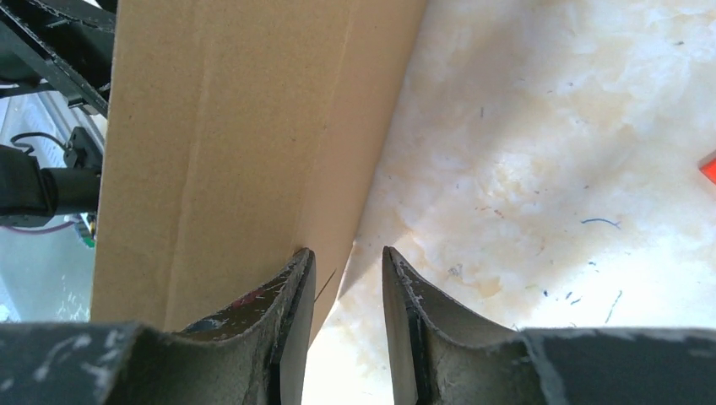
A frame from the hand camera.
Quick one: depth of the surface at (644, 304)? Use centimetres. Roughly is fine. 22 cm
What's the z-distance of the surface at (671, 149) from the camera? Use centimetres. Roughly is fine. 21 cm
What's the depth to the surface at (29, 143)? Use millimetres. 620 mm
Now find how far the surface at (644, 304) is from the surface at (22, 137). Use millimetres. 868 mm
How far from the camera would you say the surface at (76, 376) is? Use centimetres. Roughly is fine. 3 cm
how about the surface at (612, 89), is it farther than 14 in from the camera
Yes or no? No
